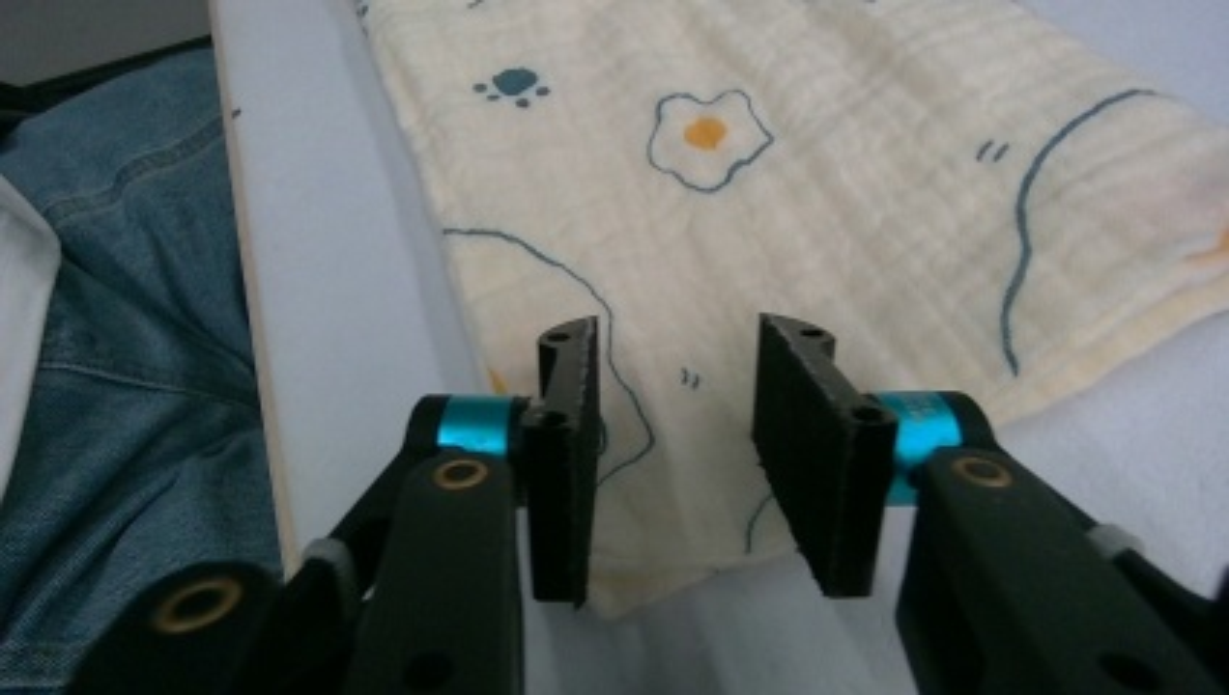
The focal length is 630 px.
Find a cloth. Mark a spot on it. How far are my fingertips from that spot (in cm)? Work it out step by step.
Where the fingertips would meet: pixel (663, 383), depth ≈ 11.2 cm
Cloth: pixel (885, 169), depth ≈ 13.6 cm
Forward = object depth − fingertip depth = 13.6 − 11.2 = 2.4 cm
Right of the fingertips ≈ 5.0 cm
Down from the fingertips ≈ -4.5 cm
Straight-line distance = √(forward² + right² + down²) = √(2.4² + 5.0² + (-4.5)²) = 7.1 cm
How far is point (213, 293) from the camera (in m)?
0.283
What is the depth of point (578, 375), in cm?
8.2
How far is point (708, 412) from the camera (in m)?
0.114
